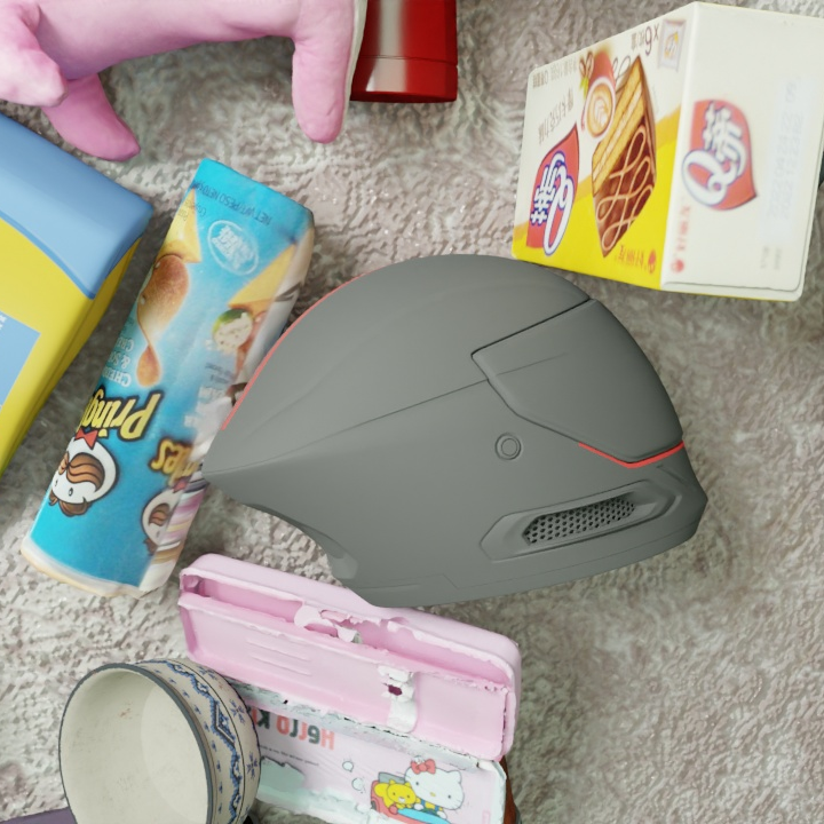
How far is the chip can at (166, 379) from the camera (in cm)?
55.9
